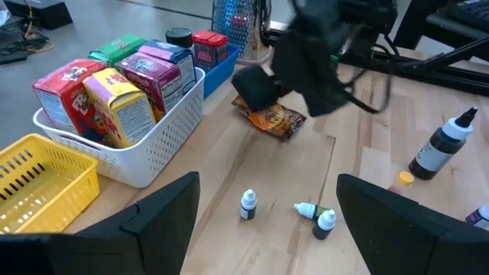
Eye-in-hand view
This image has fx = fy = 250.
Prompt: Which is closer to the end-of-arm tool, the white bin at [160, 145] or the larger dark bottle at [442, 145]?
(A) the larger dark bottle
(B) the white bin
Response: (B) the white bin

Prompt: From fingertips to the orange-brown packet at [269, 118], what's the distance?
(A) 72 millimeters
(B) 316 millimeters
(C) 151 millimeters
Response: (B) 316 millimeters

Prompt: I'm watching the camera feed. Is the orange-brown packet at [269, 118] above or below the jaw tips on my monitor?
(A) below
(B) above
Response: (B) above

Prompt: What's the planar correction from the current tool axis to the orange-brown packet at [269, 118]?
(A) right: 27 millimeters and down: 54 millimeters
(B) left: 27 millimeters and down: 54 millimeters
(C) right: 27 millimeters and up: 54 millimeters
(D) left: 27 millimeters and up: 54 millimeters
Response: (A) right: 27 millimeters and down: 54 millimeters

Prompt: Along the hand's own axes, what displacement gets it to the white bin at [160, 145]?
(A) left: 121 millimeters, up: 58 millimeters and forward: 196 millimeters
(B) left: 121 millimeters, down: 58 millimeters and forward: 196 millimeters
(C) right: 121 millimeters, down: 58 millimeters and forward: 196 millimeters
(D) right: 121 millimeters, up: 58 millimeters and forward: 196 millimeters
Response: (B) left: 121 millimeters, down: 58 millimeters and forward: 196 millimeters

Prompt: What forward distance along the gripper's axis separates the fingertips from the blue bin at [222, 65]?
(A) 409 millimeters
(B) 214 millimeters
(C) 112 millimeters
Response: (A) 409 millimeters

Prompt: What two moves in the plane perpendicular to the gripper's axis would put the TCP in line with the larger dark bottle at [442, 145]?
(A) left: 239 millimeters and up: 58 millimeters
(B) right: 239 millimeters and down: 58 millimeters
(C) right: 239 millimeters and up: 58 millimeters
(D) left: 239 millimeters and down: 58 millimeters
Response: (B) right: 239 millimeters and down: 58 millimeters

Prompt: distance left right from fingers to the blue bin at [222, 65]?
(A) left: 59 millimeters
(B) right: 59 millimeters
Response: (A) left: 59 millimeters

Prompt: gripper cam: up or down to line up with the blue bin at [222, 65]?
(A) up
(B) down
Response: (A) up

